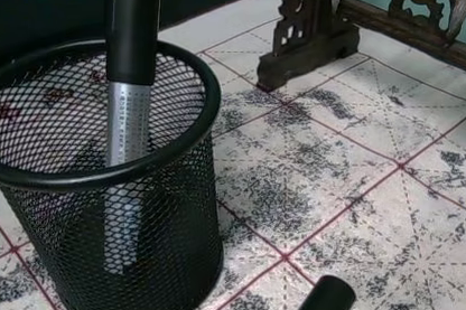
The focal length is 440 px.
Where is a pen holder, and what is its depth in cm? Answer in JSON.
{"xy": [30, 128], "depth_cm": 18.5}
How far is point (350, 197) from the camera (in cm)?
25.6
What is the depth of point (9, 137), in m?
0.174
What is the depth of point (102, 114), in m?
0.206
